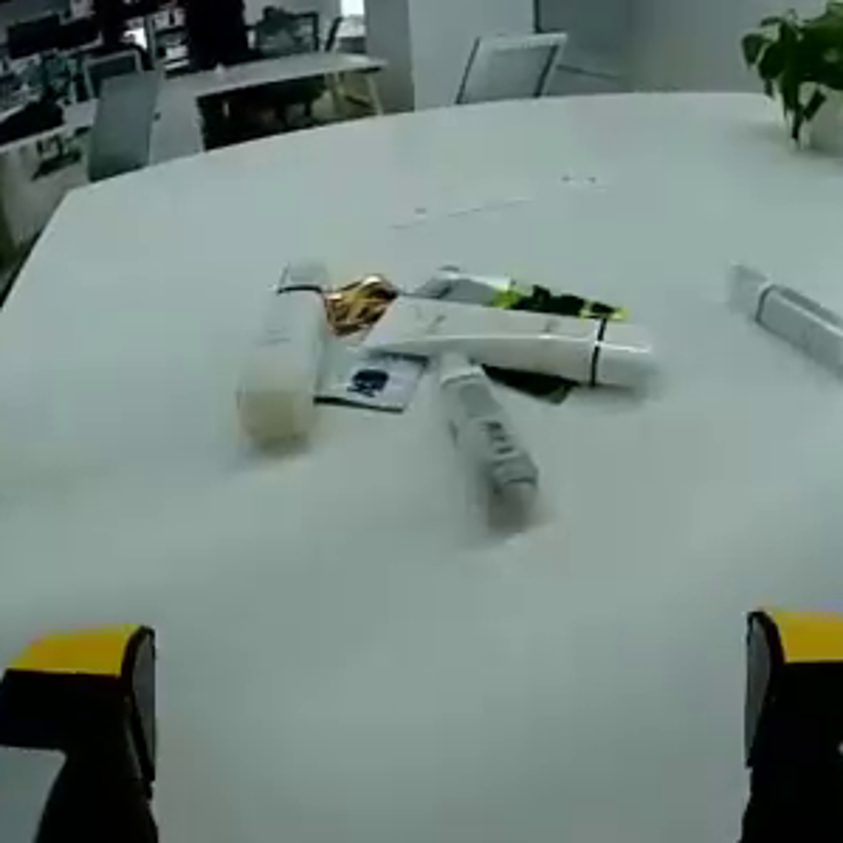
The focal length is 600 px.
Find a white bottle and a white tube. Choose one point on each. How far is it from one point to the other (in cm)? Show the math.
White bottle: at (277, 387), depth ≈ 32.6 cm
White tube: at (514, 339), depth ≈ 37.5 cm
Offset across the image ≈ 14.0 cm
Depth offset = 37.5 − 32.6 = 4.9 cm
Total distance = √(offset across the image² + depth offset²) = √(14.0² + 4.9²) = 14.8 cm
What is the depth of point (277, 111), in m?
3.36
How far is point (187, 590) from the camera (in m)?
0.25
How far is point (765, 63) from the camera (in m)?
0.96
